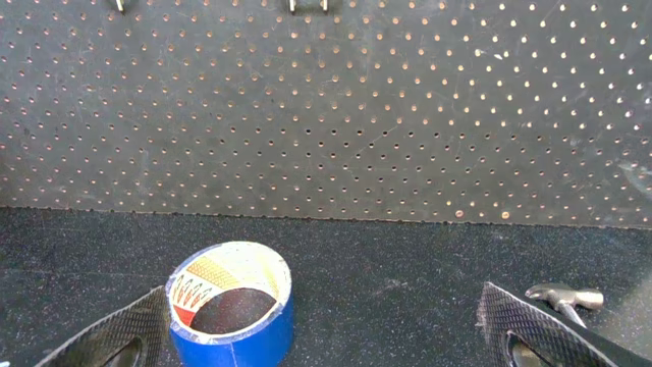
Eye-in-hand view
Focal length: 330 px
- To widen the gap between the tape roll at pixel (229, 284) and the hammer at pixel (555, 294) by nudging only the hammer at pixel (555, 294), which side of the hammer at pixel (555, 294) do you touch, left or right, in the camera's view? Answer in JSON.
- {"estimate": "left"}
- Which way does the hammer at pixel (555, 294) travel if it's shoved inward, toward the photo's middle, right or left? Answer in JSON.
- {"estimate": "left"}
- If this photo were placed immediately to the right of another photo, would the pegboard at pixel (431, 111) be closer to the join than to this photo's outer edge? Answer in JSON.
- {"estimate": "no"}
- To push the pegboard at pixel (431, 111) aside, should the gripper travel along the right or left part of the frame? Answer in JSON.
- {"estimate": "right"}
